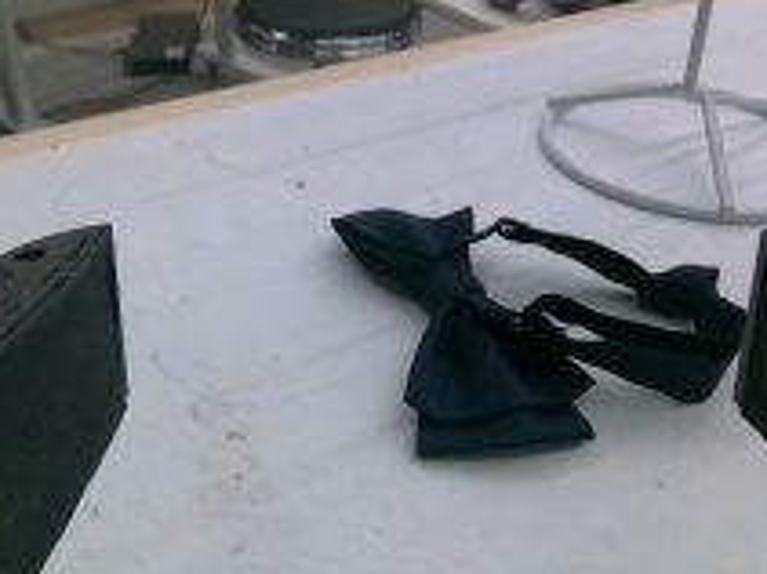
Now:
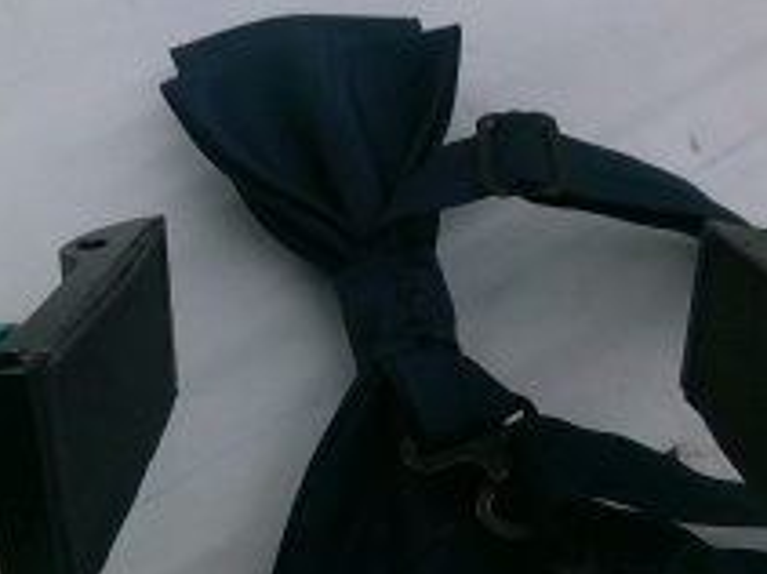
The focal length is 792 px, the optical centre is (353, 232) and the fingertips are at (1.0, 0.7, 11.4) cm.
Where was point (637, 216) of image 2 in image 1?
[585, 258]
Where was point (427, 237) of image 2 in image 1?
[465, 254]
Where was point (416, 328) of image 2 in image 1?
[467, 285]
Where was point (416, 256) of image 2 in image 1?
[463, 260]
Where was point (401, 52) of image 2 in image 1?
[444, 212]
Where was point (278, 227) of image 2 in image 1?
[392, 271]
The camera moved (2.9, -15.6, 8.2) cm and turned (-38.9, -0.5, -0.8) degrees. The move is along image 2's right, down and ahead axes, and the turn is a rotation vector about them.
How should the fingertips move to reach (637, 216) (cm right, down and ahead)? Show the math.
In image 1: (585, 258)
Lens distortion: small
Without the rotation = (585, 258) rotated by (38.9, 0.5, 0.8) degrees = (656, -361)
Parallax in y = -361 - 216 = -577 px
Pixels from centre = -361 - 232 = -593 px
Depth = (focal length * move down - pixels from centre * move ahead) / parallax = (792 * (-15.6) - (-593) * 8.2) / (-577) = (-12355.2 - (-4862.6)) / (-577) = -7492.6 / (-577) = 13.0 cm
Right of the camera = (x - centre x) * depth / focal length = (637 - 353) * 13.0 / 792 = 4.7 cm
Down from the camera = (y - centre y) * depth / focal length = (216 - 232) * 13.0 / 792 = -0.3 cm
Offset = (right, down, depth) - fingertips = (4.7, -0.3, 13.0) - (1.0, 0.7, 11.4) = (3.7, -1.0, 1.6) cm
Between the fingers? no
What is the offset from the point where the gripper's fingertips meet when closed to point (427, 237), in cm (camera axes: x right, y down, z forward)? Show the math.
In image 1: (465, 254)
Lens distortion: small
Without the rotation = (465, 254) rotated by (38.9, 0.5, 0.8) degrees = (506, -370)
Parallax in y = -370 - 237 = -607 px
Pixels from centre = -370 - 232 = -602 px
Depth = (focal length * move down - pixels from centre * move ahead) / parallax = (792 * (-15.6) - (-602) * 8.2) / (-607) = (-12355.2 - (-4936.4)) / (-607) = -7418.8 / (-607) = 12.2 cm
Right of the camera = (x - centre x) * depth / focal length = (427 - 353) * 12.2 / 792 = 1.1 cm
Down from the camera = (y - centre y) * depth / focal length = (237 - 232) * 12.2 / 792 = 0.1 cm
Offset = (right, down, depth) - fingertips = (1.1, 0.1, 12.2) - (1.0, 0.7, 11.4) = (0.1, -0.6, 0.8) cm
Between the fingers? maybe
